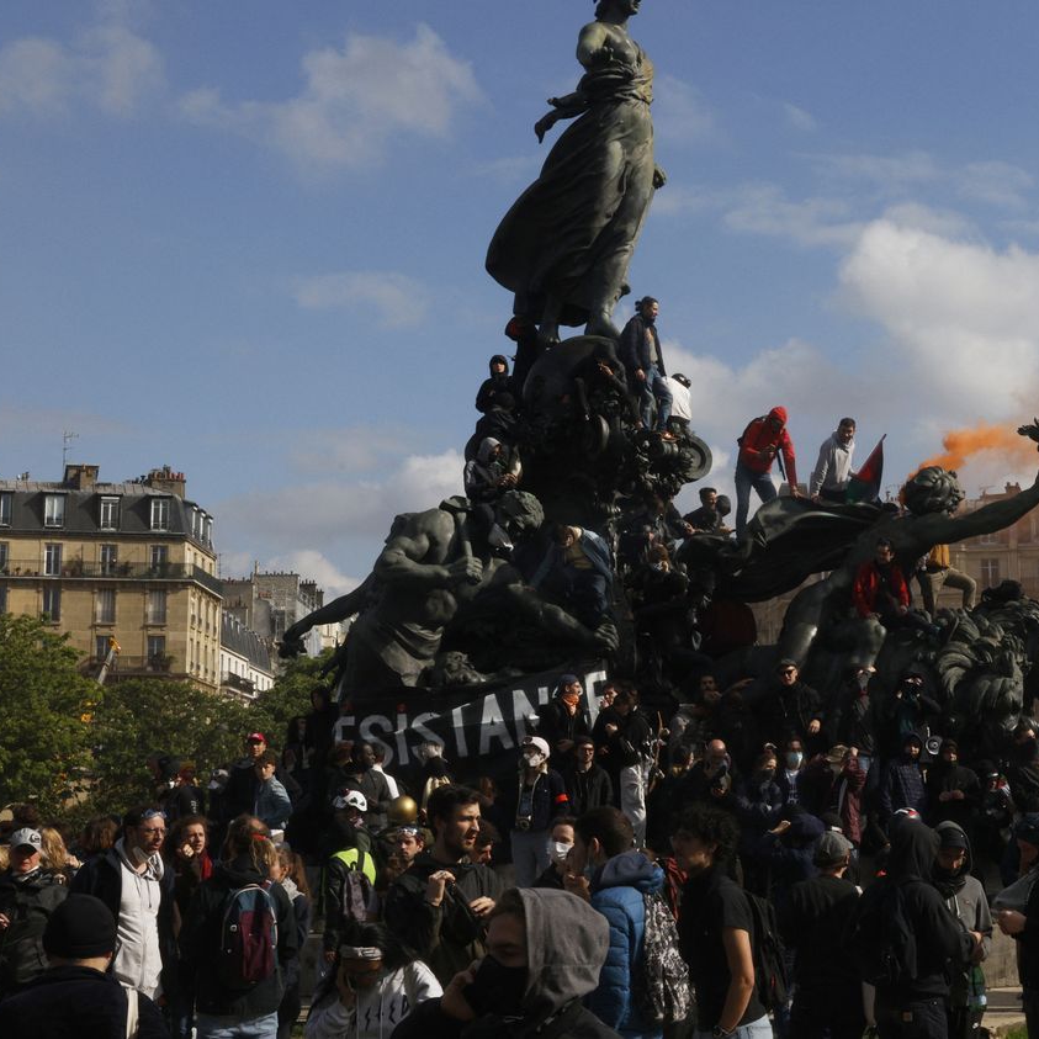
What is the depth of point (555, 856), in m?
10.641
